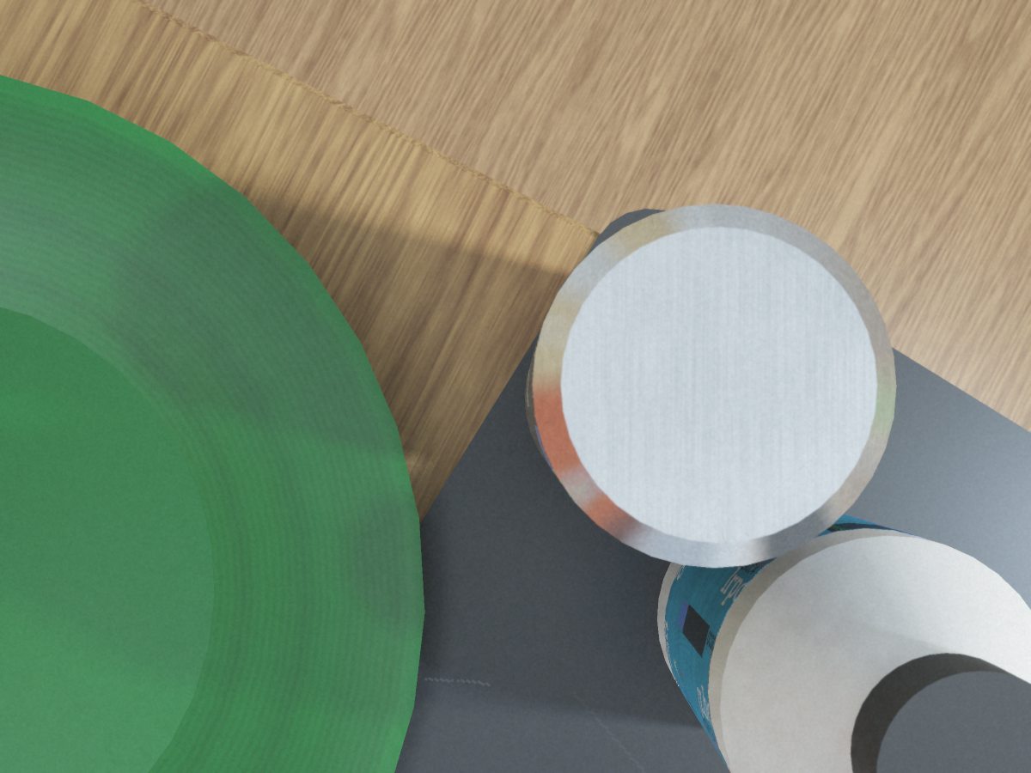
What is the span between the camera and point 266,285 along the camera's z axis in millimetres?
287

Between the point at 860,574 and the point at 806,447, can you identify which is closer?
the point at 806,447

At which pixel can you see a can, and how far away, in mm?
(712, 386), 170 mm

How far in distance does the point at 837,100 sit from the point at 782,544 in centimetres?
81.4

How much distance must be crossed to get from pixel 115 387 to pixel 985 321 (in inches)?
30.31

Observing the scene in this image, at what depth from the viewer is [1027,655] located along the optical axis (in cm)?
19.7

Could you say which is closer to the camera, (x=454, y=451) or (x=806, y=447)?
(x=806, y=447)

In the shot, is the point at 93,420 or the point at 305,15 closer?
the point at 93,420

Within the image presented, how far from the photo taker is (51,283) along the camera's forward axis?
0.298 metres

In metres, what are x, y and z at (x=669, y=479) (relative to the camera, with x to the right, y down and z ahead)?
(0.022, 0.013, 0.169)

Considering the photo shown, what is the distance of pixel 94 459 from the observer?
11.82 inches

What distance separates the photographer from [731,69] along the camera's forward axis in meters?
0.920

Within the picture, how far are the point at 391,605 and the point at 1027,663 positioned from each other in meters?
0.144

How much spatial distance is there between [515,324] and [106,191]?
0.106m

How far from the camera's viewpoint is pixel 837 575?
0.670 feet

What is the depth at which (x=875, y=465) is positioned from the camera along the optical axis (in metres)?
0.173

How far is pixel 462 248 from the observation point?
12.03 inches

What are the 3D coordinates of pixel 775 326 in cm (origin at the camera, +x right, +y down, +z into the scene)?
(3.7, -0.9, 17.0)
